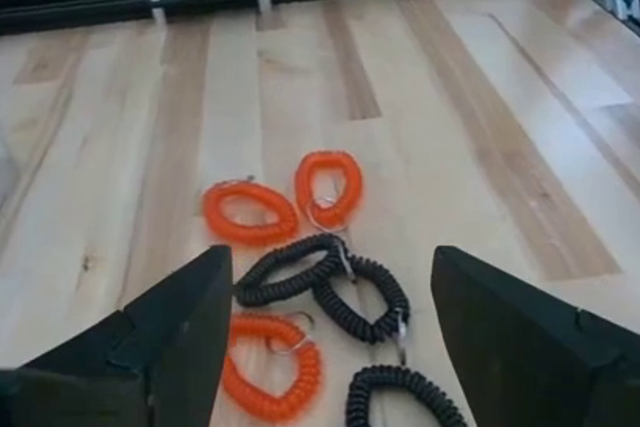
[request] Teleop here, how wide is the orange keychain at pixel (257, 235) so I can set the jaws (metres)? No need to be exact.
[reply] roughly 0.05 m
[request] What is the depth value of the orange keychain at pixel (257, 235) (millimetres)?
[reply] roughly 290 mm
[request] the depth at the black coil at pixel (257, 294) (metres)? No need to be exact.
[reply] roughly 0.25 m
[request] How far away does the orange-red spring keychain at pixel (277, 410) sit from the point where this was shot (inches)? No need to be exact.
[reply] roughly 8 in
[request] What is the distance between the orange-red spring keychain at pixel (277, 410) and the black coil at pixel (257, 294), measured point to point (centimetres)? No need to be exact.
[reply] roughly 6 cm
